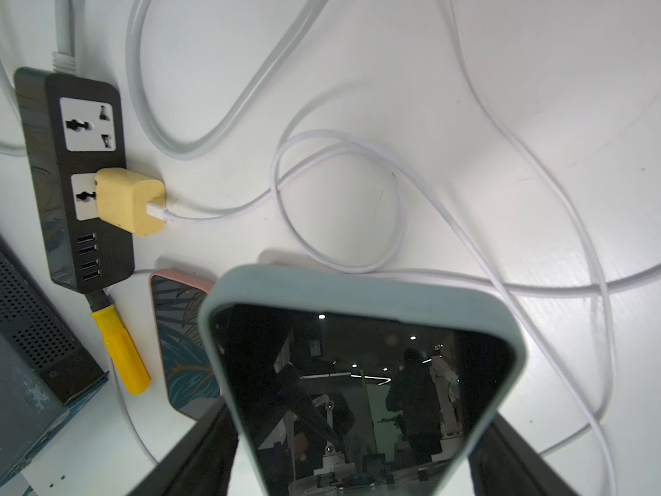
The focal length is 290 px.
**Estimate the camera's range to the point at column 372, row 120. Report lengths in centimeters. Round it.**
I'd say 17 cm.

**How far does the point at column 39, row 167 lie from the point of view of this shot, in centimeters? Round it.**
Roughly 23 cm from the viewpoint.

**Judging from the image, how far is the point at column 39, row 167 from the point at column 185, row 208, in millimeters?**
Just about 101 mm.

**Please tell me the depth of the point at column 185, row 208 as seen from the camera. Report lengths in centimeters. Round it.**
It's 25 cm away.

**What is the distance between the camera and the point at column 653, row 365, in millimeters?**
It's roughly 147 mm from the lens.

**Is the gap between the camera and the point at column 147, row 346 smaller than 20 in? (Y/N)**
Y

